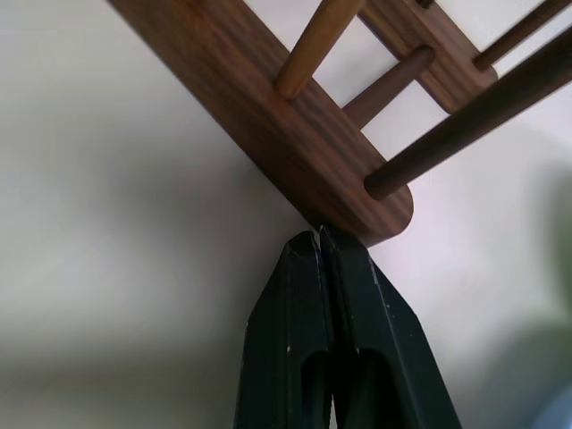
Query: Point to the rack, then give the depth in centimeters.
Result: (303, 134), 8.6 centimetres
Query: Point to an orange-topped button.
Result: I don't see the orange-topped button anywhere in the frame.
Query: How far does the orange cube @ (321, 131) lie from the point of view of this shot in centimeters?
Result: This image doesn't seem to have an orange cube in it.
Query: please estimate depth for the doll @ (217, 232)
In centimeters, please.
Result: I can't answer that: there isn't a doll in the photo.
